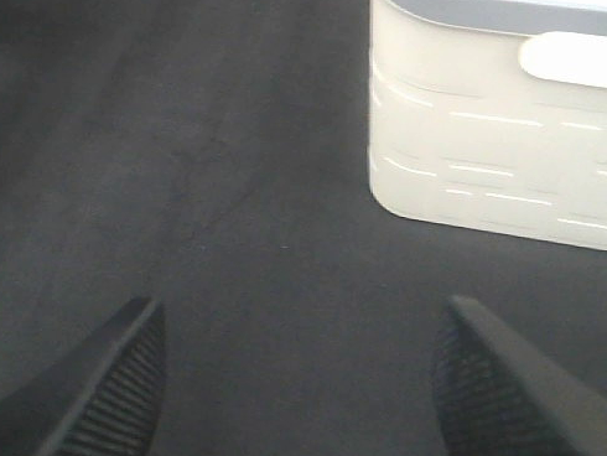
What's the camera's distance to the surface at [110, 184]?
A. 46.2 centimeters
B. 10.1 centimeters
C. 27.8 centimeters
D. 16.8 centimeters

A.

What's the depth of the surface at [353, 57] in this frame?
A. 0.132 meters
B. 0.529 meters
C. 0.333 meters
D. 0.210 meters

B.

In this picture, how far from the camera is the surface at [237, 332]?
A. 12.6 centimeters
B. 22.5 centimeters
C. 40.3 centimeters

C.

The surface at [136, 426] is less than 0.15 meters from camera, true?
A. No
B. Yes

B.

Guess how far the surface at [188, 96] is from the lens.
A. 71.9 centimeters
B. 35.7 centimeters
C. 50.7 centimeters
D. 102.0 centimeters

C.

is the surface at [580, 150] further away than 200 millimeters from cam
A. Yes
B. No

A.

